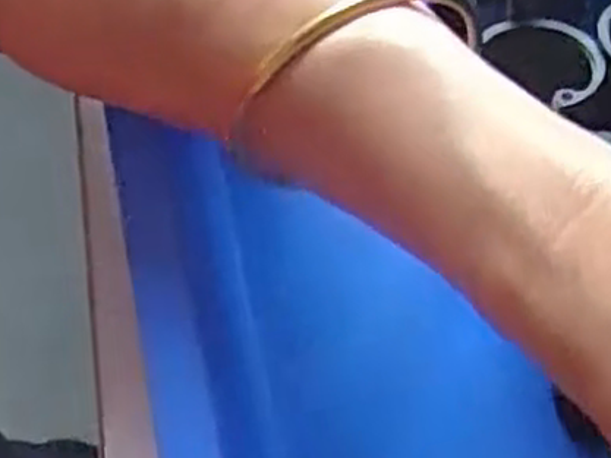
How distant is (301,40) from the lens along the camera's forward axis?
21.2 cm

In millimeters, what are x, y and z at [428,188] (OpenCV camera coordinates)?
(22, -7, 188)

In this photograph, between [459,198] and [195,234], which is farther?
[195,234]

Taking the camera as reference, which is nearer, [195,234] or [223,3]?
[223,3]

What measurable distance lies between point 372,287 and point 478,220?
104mm

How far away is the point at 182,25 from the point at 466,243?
89 mm

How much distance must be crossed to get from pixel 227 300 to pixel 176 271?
15 mm

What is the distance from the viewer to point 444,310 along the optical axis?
0.918 ft

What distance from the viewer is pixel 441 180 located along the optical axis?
7.29 inches

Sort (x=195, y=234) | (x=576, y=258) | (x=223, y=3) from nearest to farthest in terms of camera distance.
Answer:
1. (x=576, y=258)
2. (x=223, y=3)
3. (x=195, y=234)

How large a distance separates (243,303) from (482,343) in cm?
6.3

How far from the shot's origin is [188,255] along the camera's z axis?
0.917ft

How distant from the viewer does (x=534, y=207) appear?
0.573 ft

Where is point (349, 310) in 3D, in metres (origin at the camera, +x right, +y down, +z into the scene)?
(0.012, 0.021, 0.282)

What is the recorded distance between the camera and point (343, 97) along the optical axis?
0.668 feet

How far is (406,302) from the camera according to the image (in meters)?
0.281

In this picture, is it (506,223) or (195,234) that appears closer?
(506,223)

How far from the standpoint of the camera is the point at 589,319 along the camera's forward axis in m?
0.163

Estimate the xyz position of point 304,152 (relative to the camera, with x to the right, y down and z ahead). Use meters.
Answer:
(0.000, -0.016, 0.224)

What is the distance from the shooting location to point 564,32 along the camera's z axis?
290mm

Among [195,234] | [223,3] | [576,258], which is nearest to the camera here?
[576,258]
